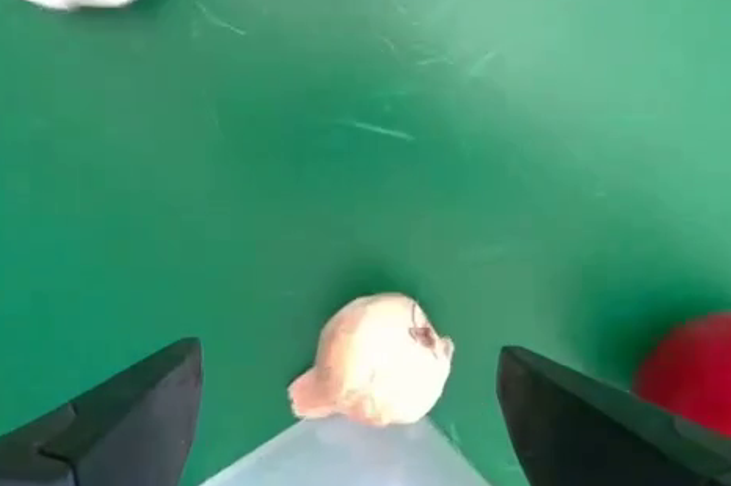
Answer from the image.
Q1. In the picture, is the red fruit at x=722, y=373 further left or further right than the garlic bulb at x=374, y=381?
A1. right

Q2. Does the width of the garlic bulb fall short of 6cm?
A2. yep

